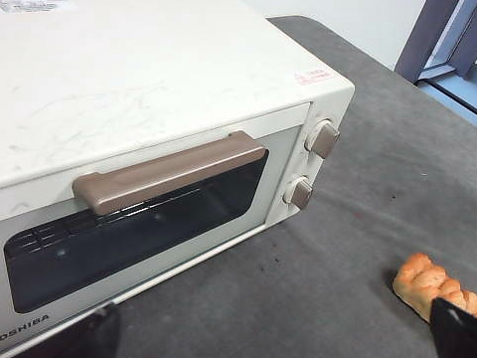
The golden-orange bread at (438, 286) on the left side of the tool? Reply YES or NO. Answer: NO
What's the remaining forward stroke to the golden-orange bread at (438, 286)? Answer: 34.3 cm
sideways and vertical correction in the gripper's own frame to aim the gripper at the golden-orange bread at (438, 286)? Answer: right by 18.2 cm, down by 19.5 cm
